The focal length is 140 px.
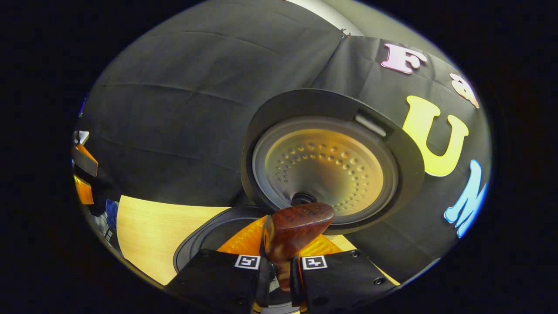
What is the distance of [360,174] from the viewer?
0.133m

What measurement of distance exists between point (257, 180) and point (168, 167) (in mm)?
786

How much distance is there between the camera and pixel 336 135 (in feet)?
0.392

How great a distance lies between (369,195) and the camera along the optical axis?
0.138 metres

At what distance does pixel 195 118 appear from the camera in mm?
623

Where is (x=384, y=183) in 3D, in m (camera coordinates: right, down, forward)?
(0.115, 0.029, 0.119)

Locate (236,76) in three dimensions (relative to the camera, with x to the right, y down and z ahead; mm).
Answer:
(-246, -531, 618)

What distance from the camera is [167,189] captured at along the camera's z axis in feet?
2.265

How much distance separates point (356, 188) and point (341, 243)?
0.450 metres

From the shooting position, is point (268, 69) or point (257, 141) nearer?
point (257, 141)

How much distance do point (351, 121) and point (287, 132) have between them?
2.65 inches

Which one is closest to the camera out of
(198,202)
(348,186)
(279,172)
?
(348,186)

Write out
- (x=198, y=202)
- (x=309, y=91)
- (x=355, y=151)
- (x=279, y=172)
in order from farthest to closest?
(x=198, y=202) → (x=279, y=172) → (x=355, y=151) → (x=309, y=91)

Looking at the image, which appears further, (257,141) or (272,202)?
(272,202)

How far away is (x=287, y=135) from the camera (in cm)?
14.7

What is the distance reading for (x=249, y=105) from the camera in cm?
76.1

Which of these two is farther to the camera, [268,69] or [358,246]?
[268,69]

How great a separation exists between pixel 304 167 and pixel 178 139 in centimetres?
76.5

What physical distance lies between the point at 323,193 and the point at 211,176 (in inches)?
32.82

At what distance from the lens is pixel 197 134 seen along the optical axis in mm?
678

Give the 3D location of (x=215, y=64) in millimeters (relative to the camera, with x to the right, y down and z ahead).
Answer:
(-344, -575, 508)

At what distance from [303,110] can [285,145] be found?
0.056 metres

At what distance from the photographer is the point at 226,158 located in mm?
852
